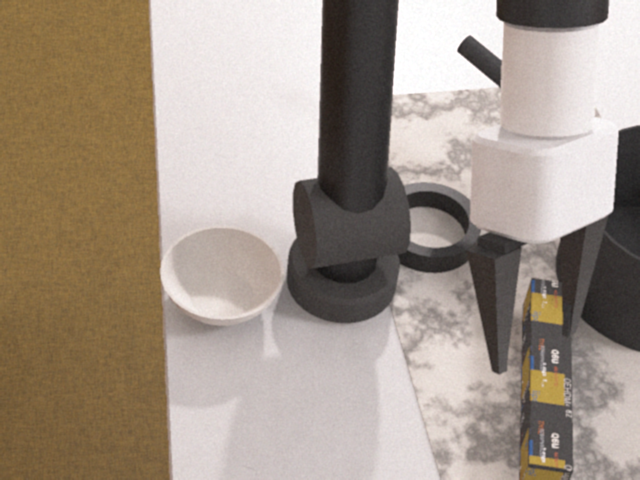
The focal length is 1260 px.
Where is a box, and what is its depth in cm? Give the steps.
Position in the image: (545, 386)
Endpoints: (521, 379), (571, 379)
Size in the image = 571 − 521 = 50 px
Physical size ≈ 4.6 cm
Depth = focal length × physical size / size in the image = 1260 × 4.6 / 50 = 115.9 cm
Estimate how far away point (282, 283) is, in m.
1.15
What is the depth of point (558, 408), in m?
1.07
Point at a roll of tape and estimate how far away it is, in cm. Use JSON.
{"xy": [450, 206], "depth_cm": 126.9}
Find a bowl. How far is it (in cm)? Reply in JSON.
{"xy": [222, 274], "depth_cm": 119.6}
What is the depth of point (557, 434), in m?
1.06
